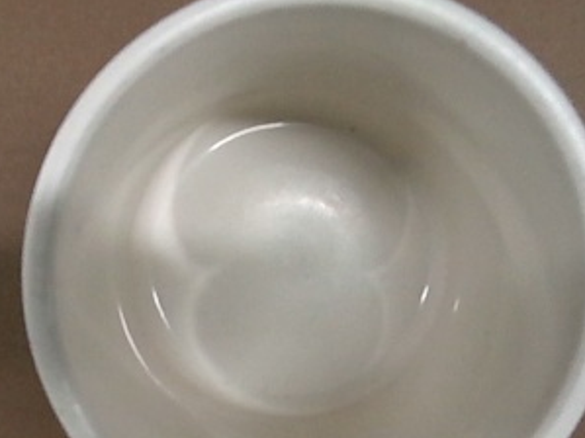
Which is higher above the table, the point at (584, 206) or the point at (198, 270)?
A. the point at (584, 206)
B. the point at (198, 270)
A.
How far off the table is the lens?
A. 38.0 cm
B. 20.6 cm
B.
